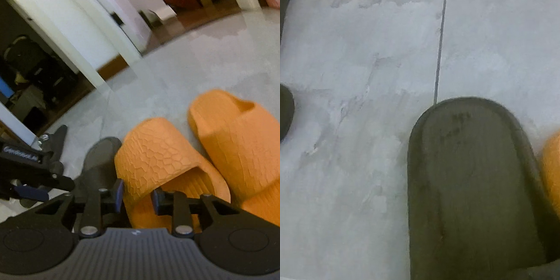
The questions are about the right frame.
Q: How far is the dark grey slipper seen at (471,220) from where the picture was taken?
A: approximately 0.214 m
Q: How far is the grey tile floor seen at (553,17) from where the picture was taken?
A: approximately 0.359 m
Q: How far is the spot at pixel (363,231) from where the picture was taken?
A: approximately 0.249 m
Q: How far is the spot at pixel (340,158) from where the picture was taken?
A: approximately 0.285 m
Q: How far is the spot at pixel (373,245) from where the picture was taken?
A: approximately 0.242 m
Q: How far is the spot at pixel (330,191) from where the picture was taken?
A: approximately 0.270 m
